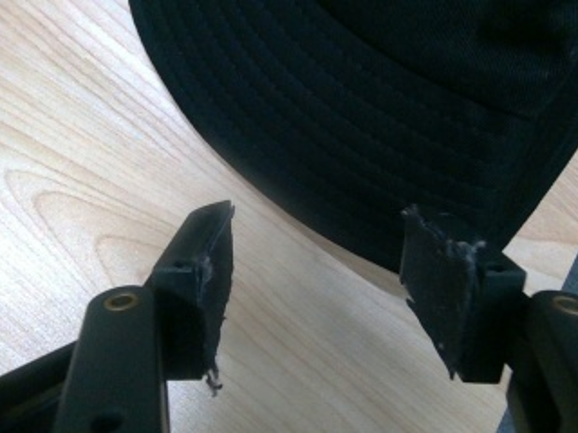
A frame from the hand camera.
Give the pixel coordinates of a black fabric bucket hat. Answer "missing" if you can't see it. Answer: (x=403, y=100)
